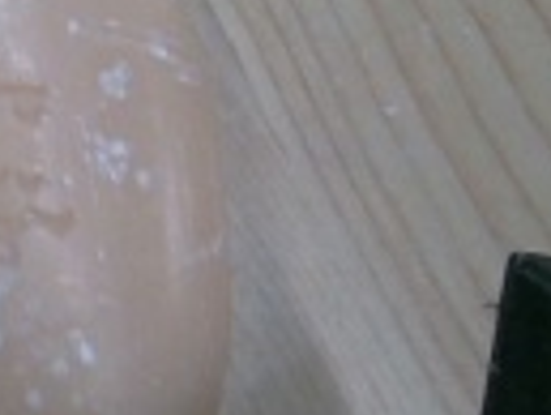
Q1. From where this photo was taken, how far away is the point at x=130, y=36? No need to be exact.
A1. 12 cm

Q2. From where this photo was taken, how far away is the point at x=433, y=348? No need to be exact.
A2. 14 cm

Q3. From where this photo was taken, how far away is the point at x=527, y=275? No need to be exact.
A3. 10 cm

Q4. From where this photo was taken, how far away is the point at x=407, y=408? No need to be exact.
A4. 13 cm

